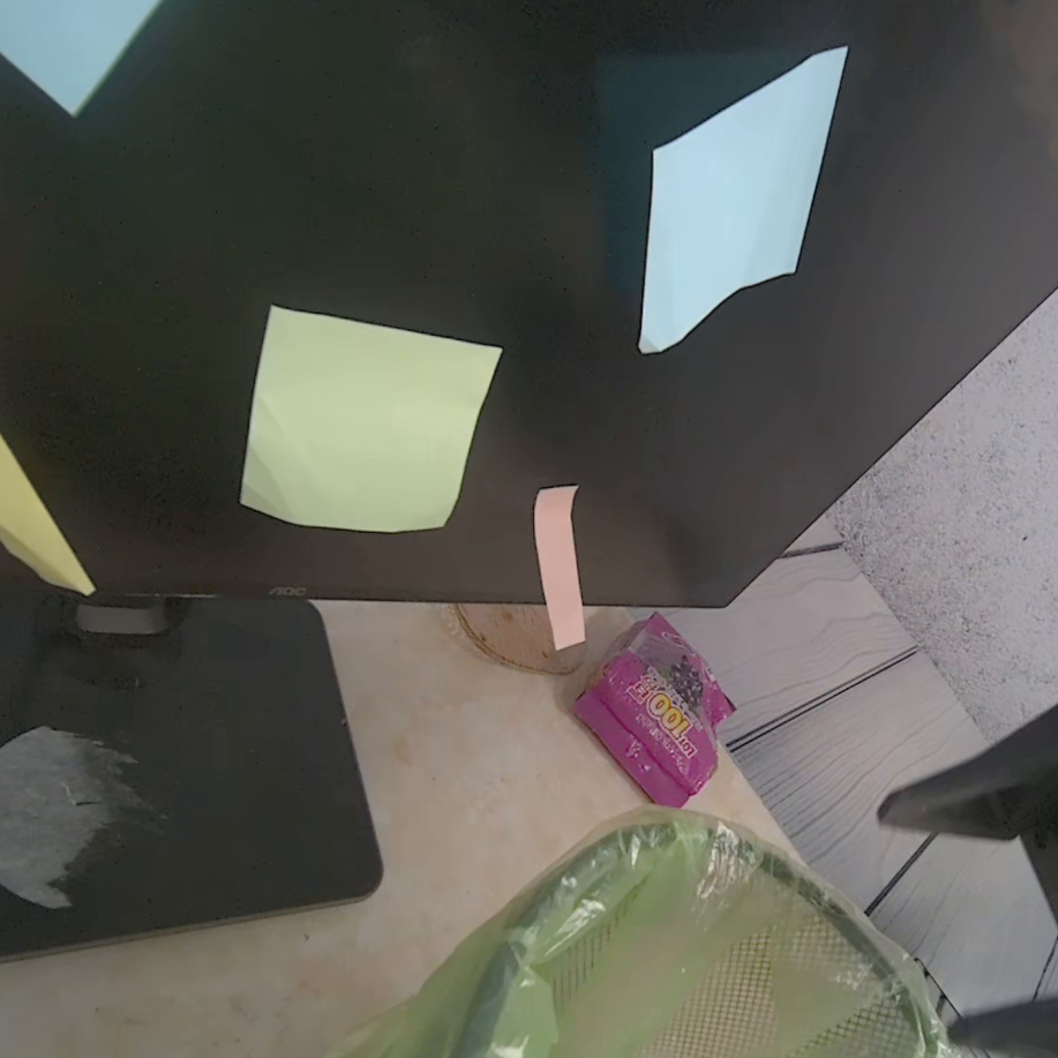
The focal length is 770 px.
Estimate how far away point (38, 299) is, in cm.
19.3
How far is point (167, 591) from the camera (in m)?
0.30
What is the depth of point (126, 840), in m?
0.38
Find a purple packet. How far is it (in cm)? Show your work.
Pixel: (658, 710)
Opposite edges: (607, 652), (715, 774)
Apparent size = √((715 - 607)² + (774 - 652)²) = 163 px
Real size ≈ 14.2 cm
Distance from the camera = focal length × real size / apparent size = 770 × 14.2 / 163 = 67.1 cm
